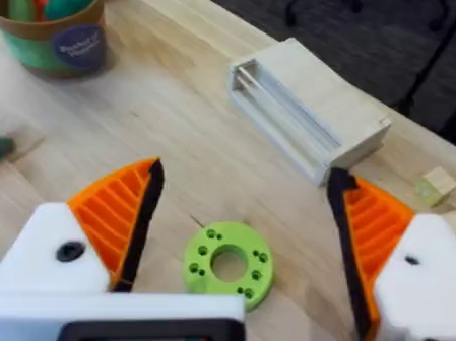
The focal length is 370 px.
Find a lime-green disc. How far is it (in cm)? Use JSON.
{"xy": [228, 235], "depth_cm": 37.7}
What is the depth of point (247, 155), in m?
0.461
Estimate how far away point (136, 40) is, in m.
0.566
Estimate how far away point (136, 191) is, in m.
0.167
